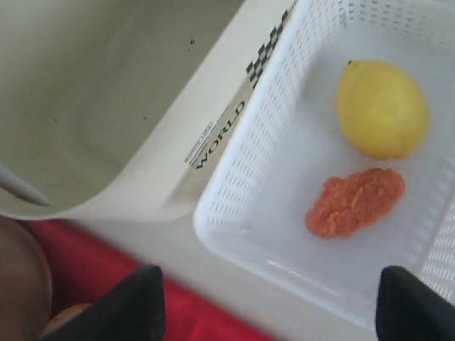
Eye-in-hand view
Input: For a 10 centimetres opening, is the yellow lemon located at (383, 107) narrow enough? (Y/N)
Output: Y
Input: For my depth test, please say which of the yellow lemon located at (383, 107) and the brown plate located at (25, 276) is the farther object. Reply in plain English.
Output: Of the yellow lemon located at (383, 107) and the brown plate located at (25, 276), the one sitting further away is the brown plate.
